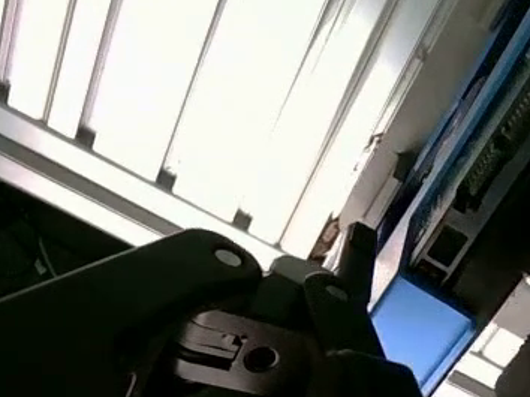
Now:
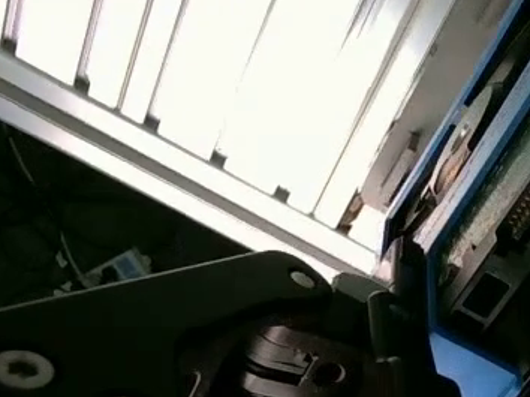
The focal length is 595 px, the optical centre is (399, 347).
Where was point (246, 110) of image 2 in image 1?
[198, 123]
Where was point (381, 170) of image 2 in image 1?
[362, 196]
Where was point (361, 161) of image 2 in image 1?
[336, 182]
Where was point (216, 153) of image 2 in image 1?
[164, 172]
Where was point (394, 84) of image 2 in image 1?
[375, 94]
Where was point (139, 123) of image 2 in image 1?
[72, 139]
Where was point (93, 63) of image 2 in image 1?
[12, 67]
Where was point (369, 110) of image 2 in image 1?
[345, 124]
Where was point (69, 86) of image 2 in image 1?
out of view
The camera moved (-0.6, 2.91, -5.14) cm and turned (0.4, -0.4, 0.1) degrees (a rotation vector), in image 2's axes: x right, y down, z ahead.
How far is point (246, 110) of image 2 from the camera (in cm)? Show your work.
Match in image 1: (198, 123)
Lens distortion: small
Without the rotation = (198, 123) rotated by (-0.4, 0.4, -0.1) degrees = (203, 129)
Parallax in x = 203 − 246 = -43 px
Pixels from centre = 203 − 399 = -196 px
Depth = (focal length × move right − pixels from centre × move ahead) ÷ parallax = (595 × (-0.6) − (-196) × (-5.14)) ÷ (-43) = (-357 − 1007.44) ÷ (-43) = -1364.44 ÷ (-43) = 31.7 cm
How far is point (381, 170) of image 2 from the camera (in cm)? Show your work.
Match in image 1: (362, 196)
Lens distortion: small
Without the rotation = (362, 196) rotated by (-0.4, 0.4, -0.1) degrees = (366, 201)
Parallax in y = 201 − 170 = 31 px
Pixels from centre = 201 − 347 = -146 px
Depth = (focal length × move down − pixels from centre × move ahead) ÷ parallax = (595 × 2.91 − (-146) × (-5.14)) ÷ 31 = (1731.45 − 750.44) ÷ 31 = 981.01 ÷ 31 = 31.6 cm
